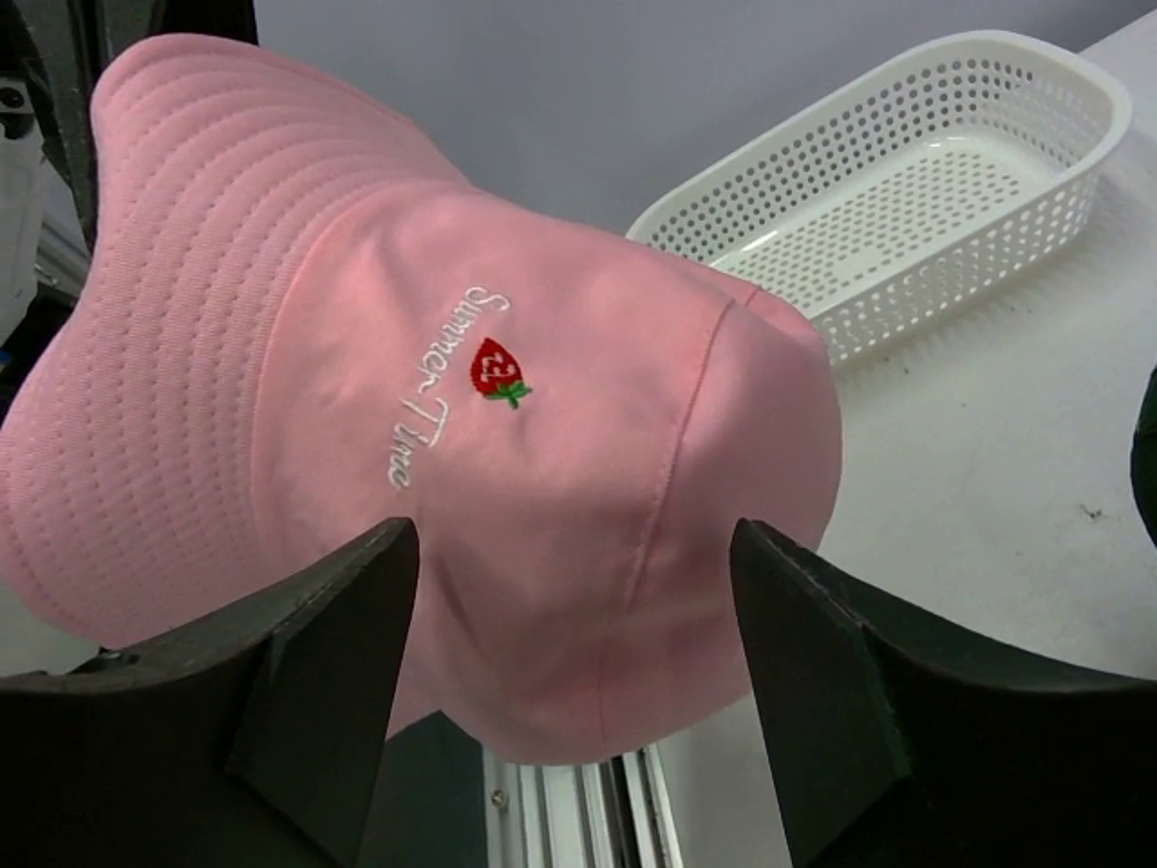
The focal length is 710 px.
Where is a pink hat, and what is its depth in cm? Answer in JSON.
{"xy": [322, 339], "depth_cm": 15.5}
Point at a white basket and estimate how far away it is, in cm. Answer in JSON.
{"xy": [946, 170], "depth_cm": 61.6}
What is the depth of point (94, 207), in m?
0.161
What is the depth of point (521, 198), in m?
0.693
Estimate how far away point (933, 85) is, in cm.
61.2
